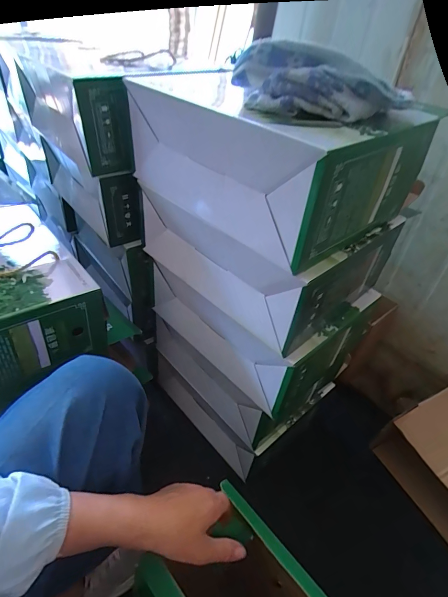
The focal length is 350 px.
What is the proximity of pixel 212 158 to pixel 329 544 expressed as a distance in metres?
0.75

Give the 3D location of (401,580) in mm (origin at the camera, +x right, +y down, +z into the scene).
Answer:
(323, 514, 629)

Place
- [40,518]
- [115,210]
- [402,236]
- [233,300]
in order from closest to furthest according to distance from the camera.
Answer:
[40,518], [233,300], [115,210], [402,236]

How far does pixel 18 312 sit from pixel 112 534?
1.034ft

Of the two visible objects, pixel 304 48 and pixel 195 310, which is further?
pixel 195 310

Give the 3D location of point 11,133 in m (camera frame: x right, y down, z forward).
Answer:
(-0.718, -0.558, 1.168)

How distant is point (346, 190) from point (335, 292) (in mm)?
157

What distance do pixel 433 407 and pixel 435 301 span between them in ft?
0.81

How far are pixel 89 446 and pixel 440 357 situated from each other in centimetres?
85.5

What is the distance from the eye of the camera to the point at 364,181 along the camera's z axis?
0.38 meters

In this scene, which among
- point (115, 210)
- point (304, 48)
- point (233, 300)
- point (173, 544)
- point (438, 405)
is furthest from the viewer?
point (438, 405)

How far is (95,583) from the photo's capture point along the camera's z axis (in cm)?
52.0

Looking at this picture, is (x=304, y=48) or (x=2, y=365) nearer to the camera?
(x=304, y=48)

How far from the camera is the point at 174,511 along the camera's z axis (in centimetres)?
34.4

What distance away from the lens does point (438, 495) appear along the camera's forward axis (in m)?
0.69

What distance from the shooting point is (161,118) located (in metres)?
0.43

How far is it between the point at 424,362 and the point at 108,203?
33.39 inches

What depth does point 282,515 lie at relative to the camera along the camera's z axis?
71.9 centimetres

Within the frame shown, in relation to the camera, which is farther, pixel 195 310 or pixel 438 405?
pixel 438 405

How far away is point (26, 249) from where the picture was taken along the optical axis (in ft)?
2.24

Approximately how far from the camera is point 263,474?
2.472 ft

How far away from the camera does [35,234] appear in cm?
66.1

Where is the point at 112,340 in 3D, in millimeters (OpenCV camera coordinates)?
(-217, 82, 672)
